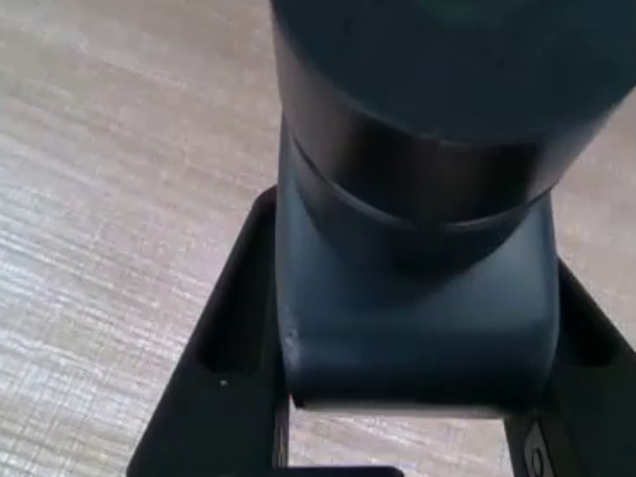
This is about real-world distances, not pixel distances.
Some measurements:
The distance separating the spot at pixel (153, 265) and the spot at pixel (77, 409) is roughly 5.5 cm.
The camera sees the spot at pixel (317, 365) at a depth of 7.9 cm.
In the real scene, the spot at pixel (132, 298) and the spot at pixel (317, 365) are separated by 14.0 cm, point to point.
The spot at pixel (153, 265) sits 20.9 cm from the camera.
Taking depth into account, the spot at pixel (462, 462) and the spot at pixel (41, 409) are 14.8 cm apart.
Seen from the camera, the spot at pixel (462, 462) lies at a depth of 20.8 cm.
